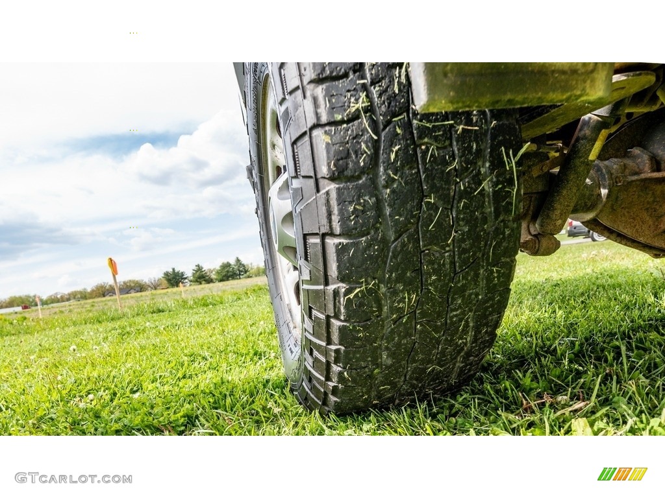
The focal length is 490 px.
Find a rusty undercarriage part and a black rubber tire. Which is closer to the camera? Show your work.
Rusty undercarriage part: at (568, 181), depth ~ 101.5 cm
Black rubber tire: at (386, 233), depth ~ 85.3 cm
Comparison: 85.3 < 101.5
Closer to the camera: black rubber tire
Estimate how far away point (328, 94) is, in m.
0.806
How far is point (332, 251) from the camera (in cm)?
86.4
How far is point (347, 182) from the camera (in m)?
0.825
